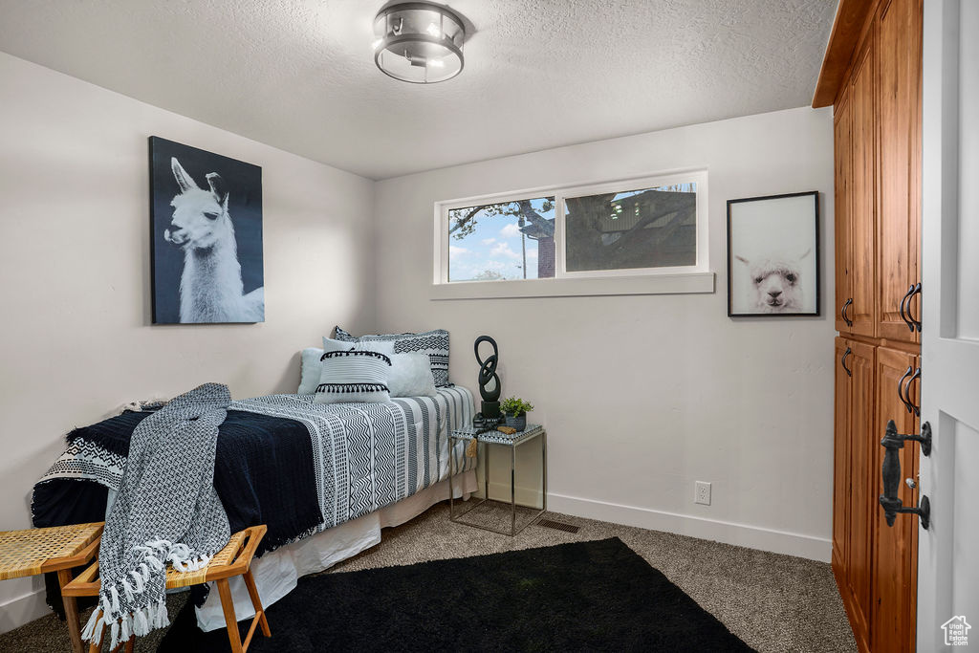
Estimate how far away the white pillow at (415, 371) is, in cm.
323.2
